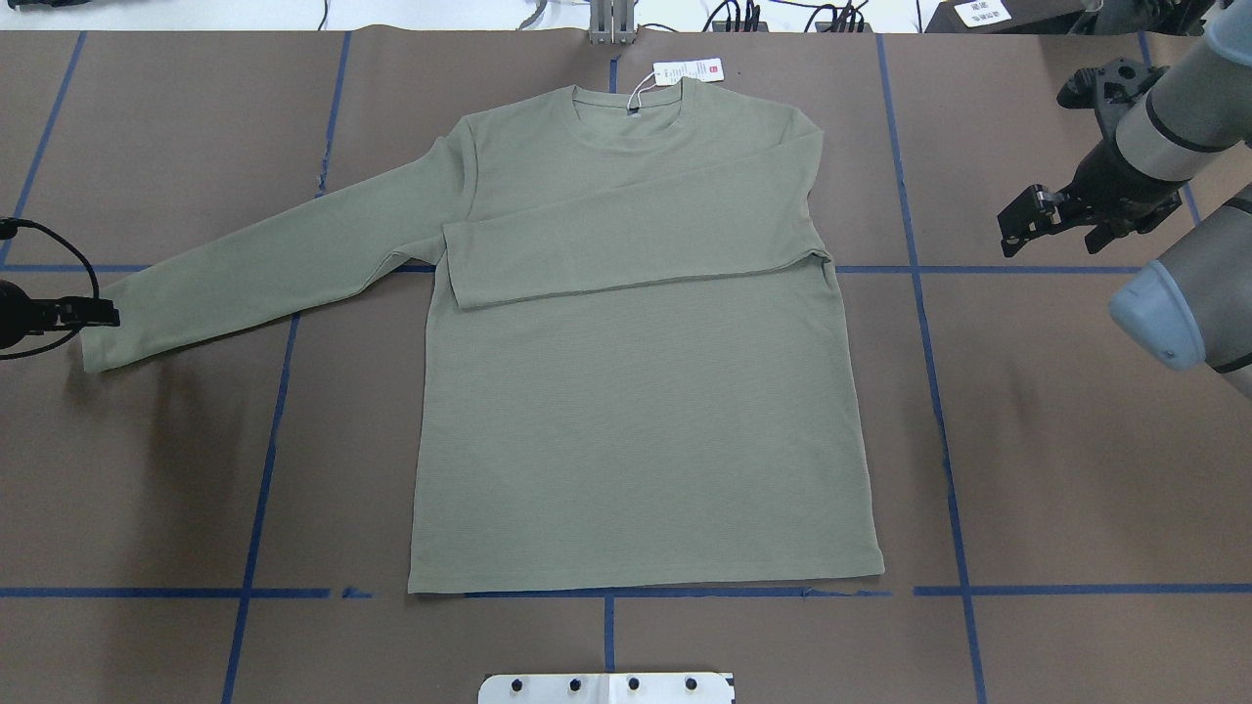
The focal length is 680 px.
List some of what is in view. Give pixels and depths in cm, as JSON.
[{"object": "white paper hang tag", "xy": [706, 68], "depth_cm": 101.8}, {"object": "aluminium frame post", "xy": [609, 22], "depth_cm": 98.9}]
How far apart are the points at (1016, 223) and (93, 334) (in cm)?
106.8
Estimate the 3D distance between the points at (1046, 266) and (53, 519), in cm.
124.5
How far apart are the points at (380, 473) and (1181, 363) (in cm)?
76.8
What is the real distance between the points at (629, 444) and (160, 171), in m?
0.747
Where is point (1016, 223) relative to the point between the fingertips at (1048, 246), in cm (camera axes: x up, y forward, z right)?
1.3, -6.8, -7.2
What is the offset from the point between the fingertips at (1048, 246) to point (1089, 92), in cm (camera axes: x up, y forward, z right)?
11.9, -12.5, -4.0
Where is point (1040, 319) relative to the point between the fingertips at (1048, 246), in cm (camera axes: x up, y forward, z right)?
-7.1, 14.8, 8.1
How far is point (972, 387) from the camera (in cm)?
85.0
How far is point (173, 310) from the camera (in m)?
0.866
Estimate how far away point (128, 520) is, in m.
0.776
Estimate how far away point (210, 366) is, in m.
0.850
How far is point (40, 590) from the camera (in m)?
0.748
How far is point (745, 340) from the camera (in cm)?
86.2
